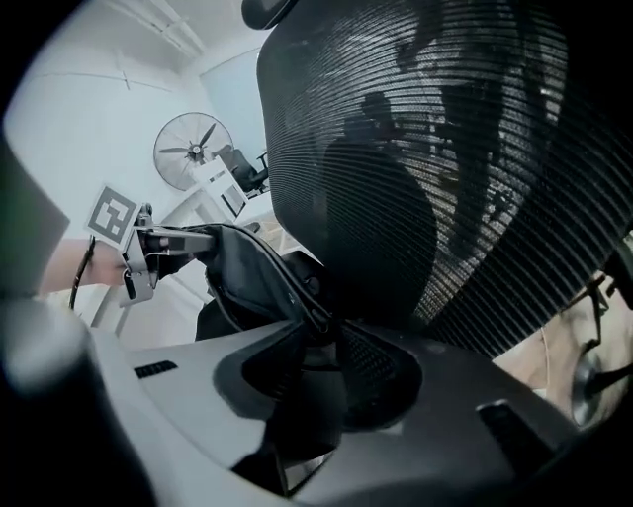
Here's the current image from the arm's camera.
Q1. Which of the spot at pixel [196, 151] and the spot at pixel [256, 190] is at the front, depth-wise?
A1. spot at pixel [196, 151]

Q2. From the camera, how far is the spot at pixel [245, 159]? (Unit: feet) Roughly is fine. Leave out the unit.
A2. 7

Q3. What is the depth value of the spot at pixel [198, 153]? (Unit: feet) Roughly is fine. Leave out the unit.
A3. 4

